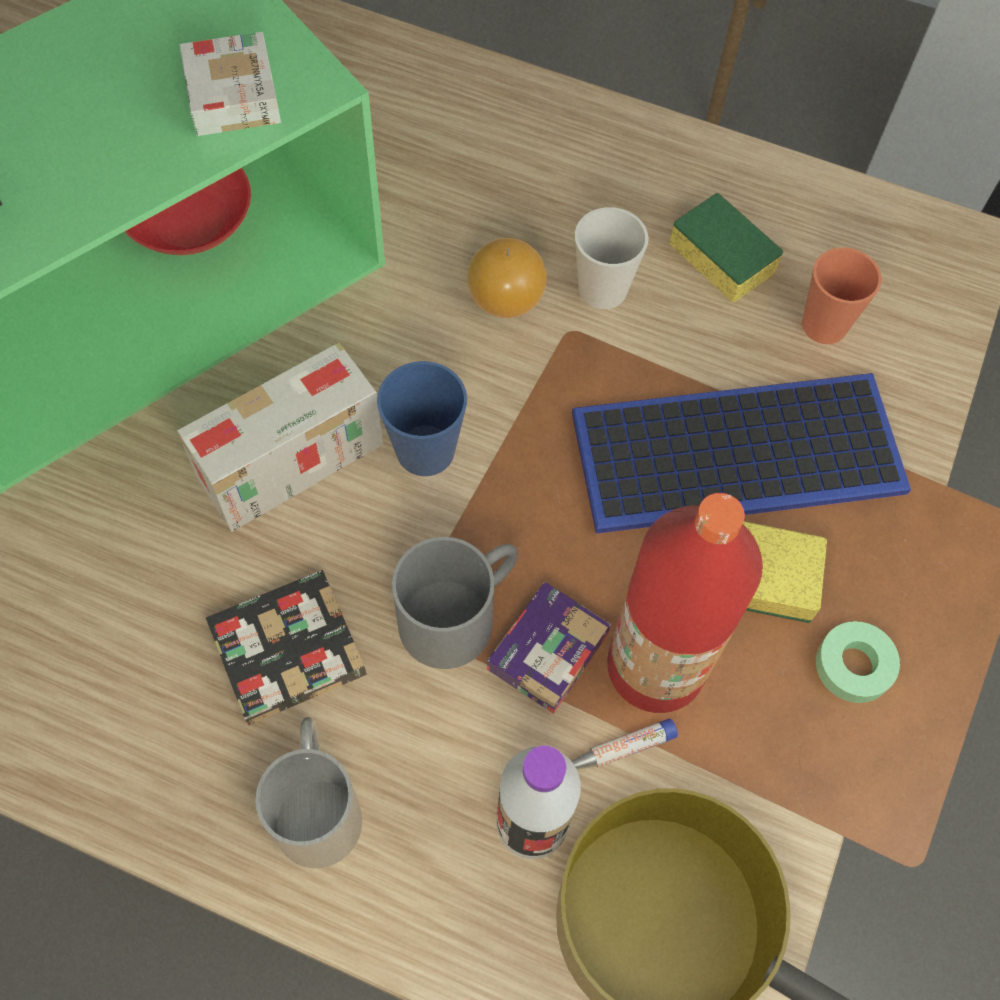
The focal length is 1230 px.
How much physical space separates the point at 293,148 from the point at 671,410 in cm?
48.2

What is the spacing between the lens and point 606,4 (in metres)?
2.693

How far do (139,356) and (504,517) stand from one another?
15.57 inches

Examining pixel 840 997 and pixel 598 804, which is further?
pixel 598 804

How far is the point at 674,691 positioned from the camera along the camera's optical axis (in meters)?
1.016

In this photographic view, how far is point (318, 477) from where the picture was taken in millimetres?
1155

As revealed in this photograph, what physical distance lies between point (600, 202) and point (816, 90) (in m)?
1.497

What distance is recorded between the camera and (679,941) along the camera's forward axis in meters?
0.986

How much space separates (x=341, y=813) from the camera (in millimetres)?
1025

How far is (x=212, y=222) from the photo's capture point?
1.280m

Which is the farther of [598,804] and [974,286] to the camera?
[974,286]

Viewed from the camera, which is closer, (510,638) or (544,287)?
(510,638)

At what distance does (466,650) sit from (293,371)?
29.2 cm

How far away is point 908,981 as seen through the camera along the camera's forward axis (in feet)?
5.988

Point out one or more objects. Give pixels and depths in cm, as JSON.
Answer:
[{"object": "pot", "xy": [677, 905], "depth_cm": 99.8}, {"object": "keyboard", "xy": [738, 450], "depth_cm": 116.9}]

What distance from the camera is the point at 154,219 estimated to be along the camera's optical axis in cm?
128.0

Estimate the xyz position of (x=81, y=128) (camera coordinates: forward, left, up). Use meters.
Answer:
(1.033, 0.350, 0.311)

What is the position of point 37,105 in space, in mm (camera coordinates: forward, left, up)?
(1043, 391, 333)
